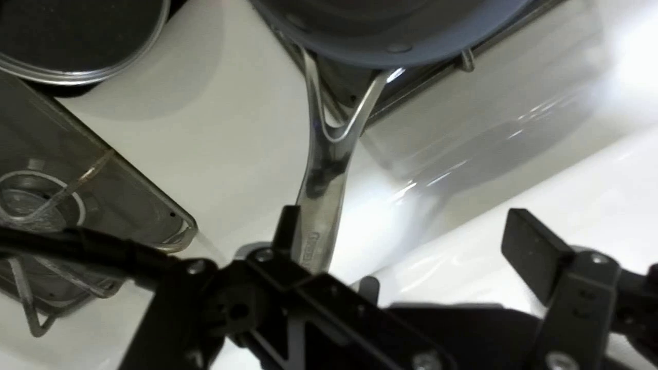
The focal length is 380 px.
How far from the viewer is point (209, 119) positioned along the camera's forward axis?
32.1 cm

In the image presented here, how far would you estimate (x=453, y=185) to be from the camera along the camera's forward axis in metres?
0.38

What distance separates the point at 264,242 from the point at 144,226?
0.390 feet

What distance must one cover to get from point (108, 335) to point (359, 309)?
0.48 meters

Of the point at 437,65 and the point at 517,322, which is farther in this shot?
the point at 437,65

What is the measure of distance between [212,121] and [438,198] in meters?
0.23

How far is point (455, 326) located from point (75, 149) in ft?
1.14

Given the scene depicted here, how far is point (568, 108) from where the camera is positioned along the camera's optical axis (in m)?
0.35

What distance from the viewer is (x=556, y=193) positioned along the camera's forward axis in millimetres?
235

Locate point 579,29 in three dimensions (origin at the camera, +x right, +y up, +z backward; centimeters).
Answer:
(20.4, 13.0, -31.2)

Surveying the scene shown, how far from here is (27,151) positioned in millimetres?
319

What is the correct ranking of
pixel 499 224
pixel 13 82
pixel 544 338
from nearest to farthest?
1. pixel 544 338
2. pixel 499 224
3. pixel 13 82

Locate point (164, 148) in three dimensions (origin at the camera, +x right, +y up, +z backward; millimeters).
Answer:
(-147, 33, -331)

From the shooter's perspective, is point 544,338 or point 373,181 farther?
point 373,181

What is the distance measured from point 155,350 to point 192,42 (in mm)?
261

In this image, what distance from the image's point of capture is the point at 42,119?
30.6cm

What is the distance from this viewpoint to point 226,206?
0.37 meters

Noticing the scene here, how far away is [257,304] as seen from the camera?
113 millimetres

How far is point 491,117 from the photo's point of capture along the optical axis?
0.35m

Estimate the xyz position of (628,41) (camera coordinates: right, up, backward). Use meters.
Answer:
(0.250, 0.122, -0.319)

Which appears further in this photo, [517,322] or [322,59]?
[322,59]

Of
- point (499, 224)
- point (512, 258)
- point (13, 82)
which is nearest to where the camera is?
point (512, 258)

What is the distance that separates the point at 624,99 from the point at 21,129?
52.4 centimetres
